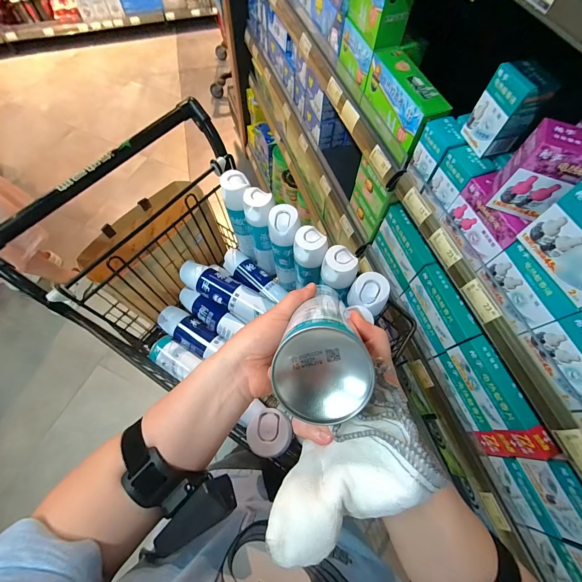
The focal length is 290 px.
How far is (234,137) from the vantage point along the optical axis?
228.4 centimetres

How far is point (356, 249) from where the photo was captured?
875 mm

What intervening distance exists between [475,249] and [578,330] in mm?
170

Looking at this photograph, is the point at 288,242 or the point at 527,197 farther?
the point at 288,242

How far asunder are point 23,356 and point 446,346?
1.89 meters

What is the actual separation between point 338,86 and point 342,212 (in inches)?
12.91

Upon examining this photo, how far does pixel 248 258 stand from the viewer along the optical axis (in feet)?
2.57

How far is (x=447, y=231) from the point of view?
0.51 m

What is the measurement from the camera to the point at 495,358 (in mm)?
530

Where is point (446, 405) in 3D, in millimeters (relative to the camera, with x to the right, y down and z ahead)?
(363, 267, 682)

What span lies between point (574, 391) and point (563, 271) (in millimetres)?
168

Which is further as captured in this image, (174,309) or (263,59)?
(263,59)

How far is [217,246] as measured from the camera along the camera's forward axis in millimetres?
786

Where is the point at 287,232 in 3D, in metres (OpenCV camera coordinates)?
(-0.007, -0.109, 0.549)

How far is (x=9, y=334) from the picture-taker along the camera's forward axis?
1504mm

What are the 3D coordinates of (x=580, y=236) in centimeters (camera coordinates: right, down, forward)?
(31.4, -6.0, 31.7)

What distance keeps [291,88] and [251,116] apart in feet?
2.44

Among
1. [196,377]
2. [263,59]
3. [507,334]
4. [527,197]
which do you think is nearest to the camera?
[196,377]

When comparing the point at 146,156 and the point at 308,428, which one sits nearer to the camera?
the point at 308,428

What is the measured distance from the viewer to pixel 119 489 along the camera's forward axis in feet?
0.78

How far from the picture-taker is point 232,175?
599 mm

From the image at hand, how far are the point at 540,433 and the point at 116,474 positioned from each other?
61.9cm

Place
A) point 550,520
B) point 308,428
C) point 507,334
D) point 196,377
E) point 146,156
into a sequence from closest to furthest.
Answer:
point 308,428
point 196,377
point 507,334
point 550,520
point 146,156
